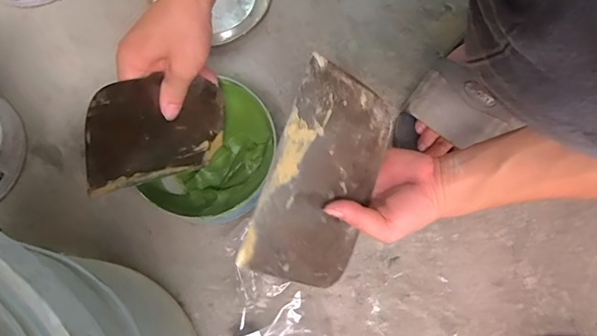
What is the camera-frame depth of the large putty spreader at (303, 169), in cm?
39.1
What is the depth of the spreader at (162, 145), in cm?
43.6
